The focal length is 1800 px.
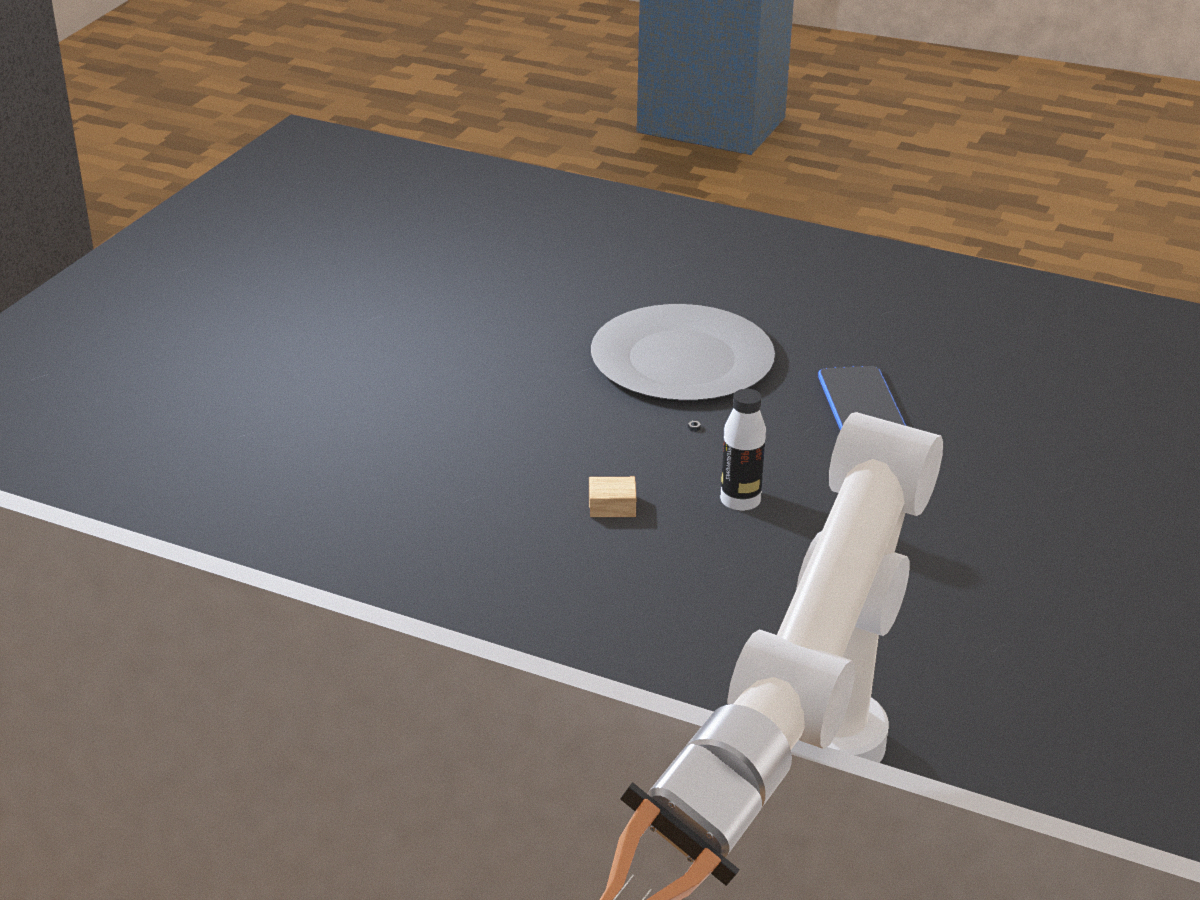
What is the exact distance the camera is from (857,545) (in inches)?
57.91

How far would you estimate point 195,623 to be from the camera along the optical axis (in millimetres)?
1649

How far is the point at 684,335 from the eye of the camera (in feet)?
7.50

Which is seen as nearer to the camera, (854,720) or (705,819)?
(705,819)

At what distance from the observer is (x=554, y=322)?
2317 millimetres

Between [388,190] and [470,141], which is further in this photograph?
[470,141]

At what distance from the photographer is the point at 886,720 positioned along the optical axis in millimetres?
1660

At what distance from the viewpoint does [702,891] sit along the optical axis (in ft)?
5.08

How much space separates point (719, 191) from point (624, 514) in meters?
2.79

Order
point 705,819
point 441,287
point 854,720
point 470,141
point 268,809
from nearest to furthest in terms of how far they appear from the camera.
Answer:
point 705,819
point 854,720
point 268,809
point 441,287
point 470,141

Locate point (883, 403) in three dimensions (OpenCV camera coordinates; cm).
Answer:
(33.9, -5.6, 215.1)

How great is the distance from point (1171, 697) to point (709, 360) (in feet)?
2.42

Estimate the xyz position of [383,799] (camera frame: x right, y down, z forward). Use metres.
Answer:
(-0.201, 0.324, 1.668)

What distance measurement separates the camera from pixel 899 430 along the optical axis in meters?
1.54

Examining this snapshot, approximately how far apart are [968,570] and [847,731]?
1.105 feet

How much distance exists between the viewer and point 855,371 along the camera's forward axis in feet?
7.25

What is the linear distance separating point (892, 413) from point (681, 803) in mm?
954
